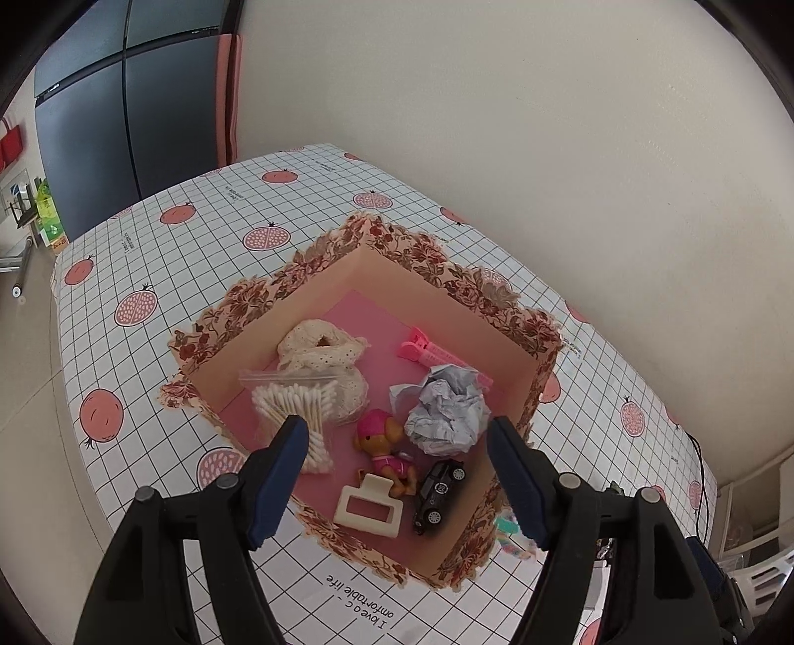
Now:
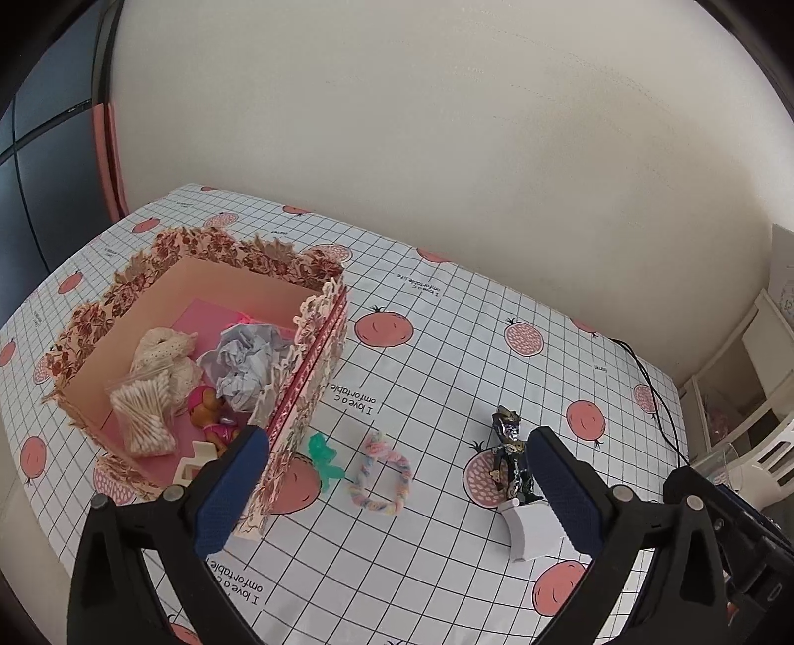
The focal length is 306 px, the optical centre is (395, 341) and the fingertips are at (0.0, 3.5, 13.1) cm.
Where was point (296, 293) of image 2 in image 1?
[492, 336]
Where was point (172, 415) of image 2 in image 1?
[331, 431]
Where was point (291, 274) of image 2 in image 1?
[497, 318]
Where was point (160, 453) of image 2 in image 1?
[309, 472]
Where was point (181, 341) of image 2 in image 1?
[357, 350]
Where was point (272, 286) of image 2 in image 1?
[464, 316]
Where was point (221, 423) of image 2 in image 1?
[397, 457]
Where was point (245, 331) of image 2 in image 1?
[457, 374]
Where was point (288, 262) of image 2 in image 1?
[502, 307]
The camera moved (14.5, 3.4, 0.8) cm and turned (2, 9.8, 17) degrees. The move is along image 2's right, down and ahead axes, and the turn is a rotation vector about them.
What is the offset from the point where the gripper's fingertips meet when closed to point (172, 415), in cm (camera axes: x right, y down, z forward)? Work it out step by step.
Same point in image 1: (331, 431)
Lens distortion: too large to triangulate
Estimated depth ≈ 23.2 cm
Right of the camera ≈ -21.6 cm
Down from the camera ≈ 7.1 cm
From the fingertips = (right, down, depth) − fingertips = (-21.6, 7.1, 23.2) − (0.0, 3.5, 13.1) = (-21.6, 3.6, 10.1) cm
Would the fingertips close on that exact spot? no
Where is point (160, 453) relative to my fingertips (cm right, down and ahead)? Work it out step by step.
Same point in image 1: (309, 472)
Lens distortion: too large to triangulate
Estimated depth ≈ 20.4 cm
Right of the camera ≈ -21.6 cm
Down from the camera ≈ 10.3 cm
From the fingertips = (right, down, depth) − fingertips = (-21.6, 10.3, 20.4) − (0.0, 3.5, 13.1) = (-21.6, 6.8, 7.3) cm
Would the fingertips close on that exact spot? no
